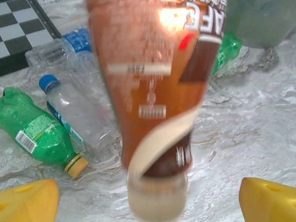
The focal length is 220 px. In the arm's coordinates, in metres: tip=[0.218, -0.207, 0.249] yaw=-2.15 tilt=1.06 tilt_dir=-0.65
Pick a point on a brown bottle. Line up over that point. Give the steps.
Brown bottle: pixel (153, 87)
Where the gripper would land: (145, 196)
Gap right in the image ≈ -0.003 m
Gap up in the image ≈ 0.029 m
Image right, in the arm's axes = (cos(yaw), sin(yaw)) = (cos(-2.15), sin(-2.15)) = (-0.547, -0.837)
Image up, in the arm's axes = (-sin(yaw), cos(yaw)) = (0.837, -0.547)
Move = gap right × image right + gap up × image up = -0.003 × (-0.547, -0.837) + 0.029 × (0.837, -0.547) = (0.026, -0.013) m
Target = tip + move = (0.218, -0.207) + (0.026, -0.013) = (0.244, -0.220) m
Distance to move = √(0.026² + (-0.013)²) = 0.029 m
Already lined up (within 0.02 m)? 0.029 ≥ 0.02, so no
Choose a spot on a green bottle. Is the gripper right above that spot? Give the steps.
Green bottle: pixel (36, 128)
Where the gripper would land: (145, 196)
Gap right in the image ≈ -0.130 m
Gap up in the image ≈ 0.120 m
Image right, in the arm's axes = (cos(yaw), sin(yaw)) = (cos(-2.15), sin(-2.15)) = (-0.547, -0.837)
Image up, in the arm's axes = (-sin(yaw), cos(yaw)) = (0.837, -0.547)
Move = gap right × image right + gap up × image up = -0.130 × (-0.547, -0.837) + 0.120 × (0.837, -0.547) = (0.172, 0.043) m
Target = tip + move = (0.218, -0.207) + (0.172, 0.043) = (0.390, -0.164) m
Distance to move = √(0.172² + 0.043²) = 0.177 m
Lined up (within 0.02 m)? 0.177 ≥ 0.02, so no
